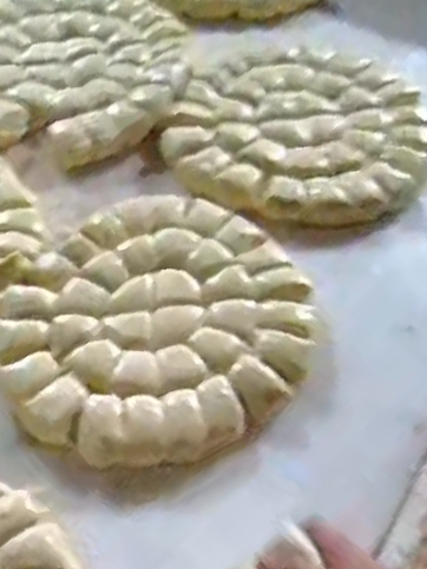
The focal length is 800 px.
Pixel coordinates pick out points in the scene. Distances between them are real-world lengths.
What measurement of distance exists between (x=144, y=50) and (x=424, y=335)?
1.476 feet

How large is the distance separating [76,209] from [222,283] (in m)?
0.15

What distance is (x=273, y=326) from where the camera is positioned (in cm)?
66.8

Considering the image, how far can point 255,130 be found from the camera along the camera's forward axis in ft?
2.75

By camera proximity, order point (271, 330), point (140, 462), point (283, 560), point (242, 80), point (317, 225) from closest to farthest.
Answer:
point (283, 560)
point (140, 462)
point (271, 330)
point (317, 225)
point (242, 80)

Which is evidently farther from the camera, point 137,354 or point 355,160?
point 355,160

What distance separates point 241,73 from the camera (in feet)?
2.95

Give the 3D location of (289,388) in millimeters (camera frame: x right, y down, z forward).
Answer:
(61, 85, 645)

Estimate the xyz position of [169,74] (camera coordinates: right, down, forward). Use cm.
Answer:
(-5.0, -22.4, 90.4)

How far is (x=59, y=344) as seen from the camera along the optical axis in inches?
25.37

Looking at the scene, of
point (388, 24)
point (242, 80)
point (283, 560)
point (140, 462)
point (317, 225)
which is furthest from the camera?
point (388, 24)

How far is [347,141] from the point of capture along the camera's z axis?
2.741 feet

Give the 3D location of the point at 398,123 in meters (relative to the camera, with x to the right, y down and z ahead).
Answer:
(0.186, -0.160, 0.862)

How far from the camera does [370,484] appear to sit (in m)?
0.63

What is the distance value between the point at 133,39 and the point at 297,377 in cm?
47.2

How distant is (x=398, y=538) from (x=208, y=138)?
0.42 m

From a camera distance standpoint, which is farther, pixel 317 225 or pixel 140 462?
pixel 317 225

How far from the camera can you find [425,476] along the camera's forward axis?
0.64 meters

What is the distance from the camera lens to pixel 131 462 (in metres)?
0.58

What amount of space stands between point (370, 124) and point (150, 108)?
8.87 inches

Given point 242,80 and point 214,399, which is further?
point 242,80

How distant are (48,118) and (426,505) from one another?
521 mm

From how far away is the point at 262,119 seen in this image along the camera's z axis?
0.85 metres
